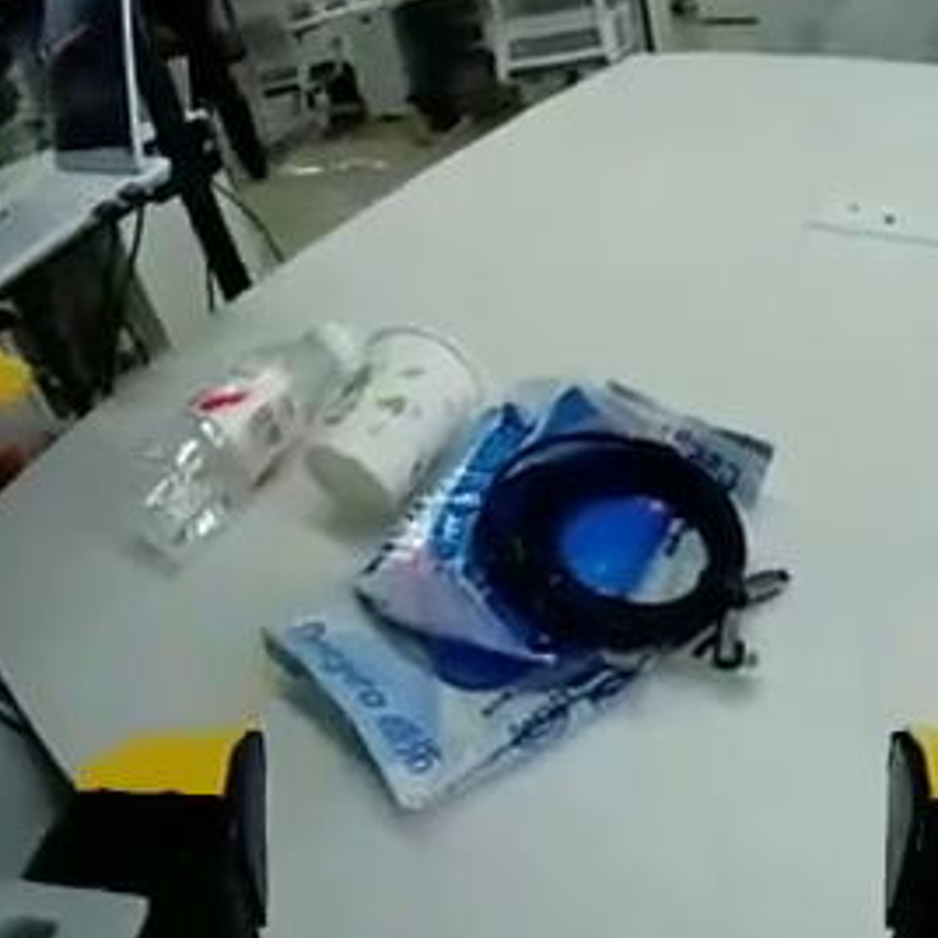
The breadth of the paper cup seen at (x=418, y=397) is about 4.9 centimeters.
